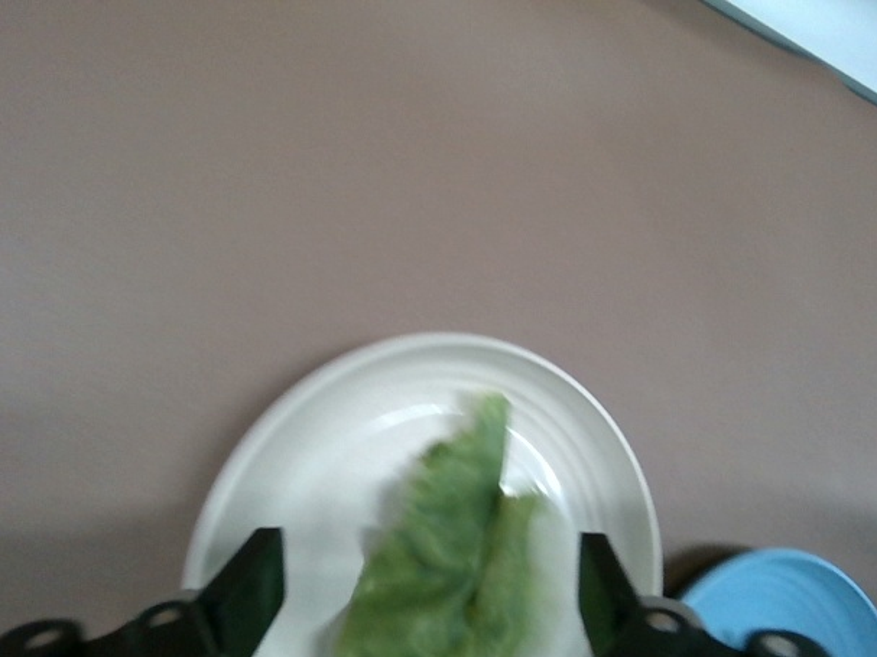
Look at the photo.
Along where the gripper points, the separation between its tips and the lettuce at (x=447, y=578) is 6 centimetres.
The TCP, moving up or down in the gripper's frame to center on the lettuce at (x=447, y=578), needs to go 3 centimetres down.
